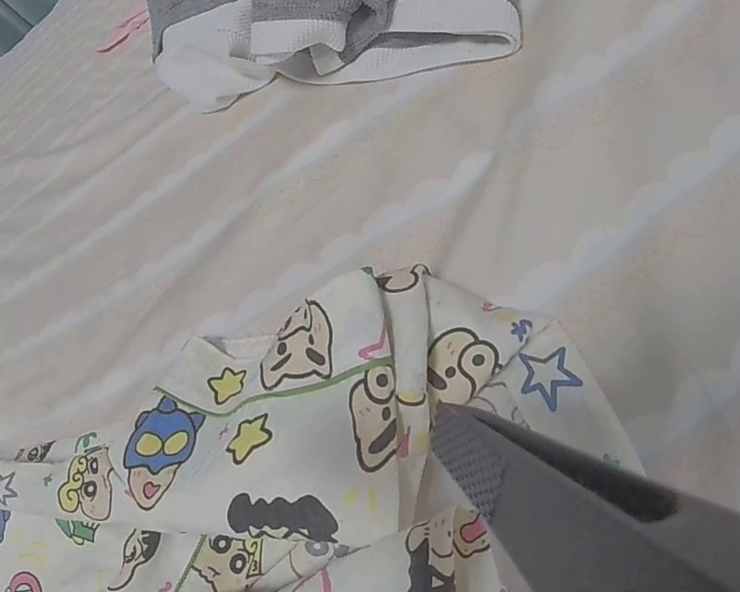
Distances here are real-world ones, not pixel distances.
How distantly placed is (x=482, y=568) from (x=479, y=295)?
0.376 ft

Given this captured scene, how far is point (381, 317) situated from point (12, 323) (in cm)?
37.6

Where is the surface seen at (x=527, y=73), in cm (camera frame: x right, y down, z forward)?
(9.5, -11.8, 25.9)

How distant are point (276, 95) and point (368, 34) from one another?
9.8cm

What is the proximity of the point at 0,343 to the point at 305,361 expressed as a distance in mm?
356

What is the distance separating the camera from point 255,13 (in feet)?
0.902

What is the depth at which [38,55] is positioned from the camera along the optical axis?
743 mm

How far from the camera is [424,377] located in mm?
199

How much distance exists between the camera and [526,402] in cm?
20.3

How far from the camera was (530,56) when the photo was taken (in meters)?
0.262

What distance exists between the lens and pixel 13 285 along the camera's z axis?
15.69 inches

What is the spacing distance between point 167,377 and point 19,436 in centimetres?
17.4

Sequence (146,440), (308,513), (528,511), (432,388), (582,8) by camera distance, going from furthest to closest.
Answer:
(582,8), (146,440), (432,388), (308,513), (528,511)

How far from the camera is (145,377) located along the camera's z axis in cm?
28.5

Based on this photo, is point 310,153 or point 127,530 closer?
point 127,530

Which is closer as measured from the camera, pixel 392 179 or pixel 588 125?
pixel 588 125

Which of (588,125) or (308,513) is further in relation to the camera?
(588,125)

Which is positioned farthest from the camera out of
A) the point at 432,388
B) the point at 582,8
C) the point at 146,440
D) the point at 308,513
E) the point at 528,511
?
the point at 582,8

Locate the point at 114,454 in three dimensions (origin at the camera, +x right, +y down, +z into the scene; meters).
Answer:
(-0.127, 0.091, 0.229)

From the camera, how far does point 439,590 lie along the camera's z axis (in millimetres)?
142

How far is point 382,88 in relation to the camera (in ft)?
0.981

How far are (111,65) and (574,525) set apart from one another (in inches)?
26.55

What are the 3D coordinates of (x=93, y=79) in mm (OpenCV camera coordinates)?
(-364, -289, 526)
